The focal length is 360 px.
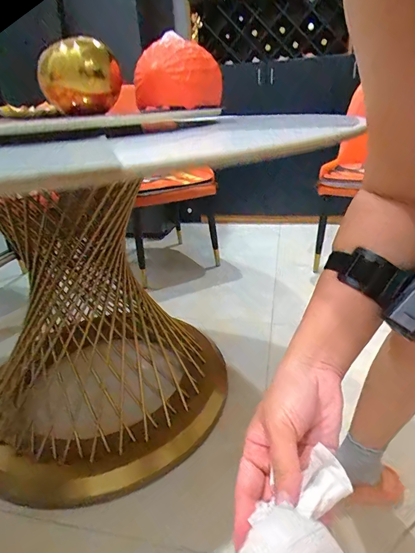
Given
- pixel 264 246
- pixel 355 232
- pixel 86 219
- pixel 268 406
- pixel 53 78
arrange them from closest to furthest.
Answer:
pixel 268 406
pixel 355 232
pixel 53 78
pixel 86 219
pixel 264 246

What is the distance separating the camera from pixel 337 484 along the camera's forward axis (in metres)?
0.250

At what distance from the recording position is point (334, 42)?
2108 millimetres

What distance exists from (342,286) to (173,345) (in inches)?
30.87

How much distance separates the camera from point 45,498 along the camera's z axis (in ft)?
2.483

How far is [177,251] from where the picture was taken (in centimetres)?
227.9

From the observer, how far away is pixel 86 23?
621 millimetres

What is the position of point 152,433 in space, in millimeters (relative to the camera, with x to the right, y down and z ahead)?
(-138, 393, 890)

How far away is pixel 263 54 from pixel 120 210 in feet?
6.086

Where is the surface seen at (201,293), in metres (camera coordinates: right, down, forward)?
(-0.028, 0.082, 1.744)

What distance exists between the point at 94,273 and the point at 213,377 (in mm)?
465

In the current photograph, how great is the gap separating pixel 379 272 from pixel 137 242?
1.526 metres

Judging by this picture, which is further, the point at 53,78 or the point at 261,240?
the point at 261,240

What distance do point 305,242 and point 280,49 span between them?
118.2 cm

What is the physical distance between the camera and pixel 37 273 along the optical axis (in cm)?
83.8

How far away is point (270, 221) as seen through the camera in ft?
6.624

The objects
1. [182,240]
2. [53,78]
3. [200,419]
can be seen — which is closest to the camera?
[53,78]

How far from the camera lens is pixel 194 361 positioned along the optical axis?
3.556 feet

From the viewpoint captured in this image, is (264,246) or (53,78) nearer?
(53,78)

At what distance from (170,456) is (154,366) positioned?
22.3cm

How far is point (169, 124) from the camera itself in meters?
0.615

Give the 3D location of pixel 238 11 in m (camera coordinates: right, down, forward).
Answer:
(0.179, -1.516, 2.034)
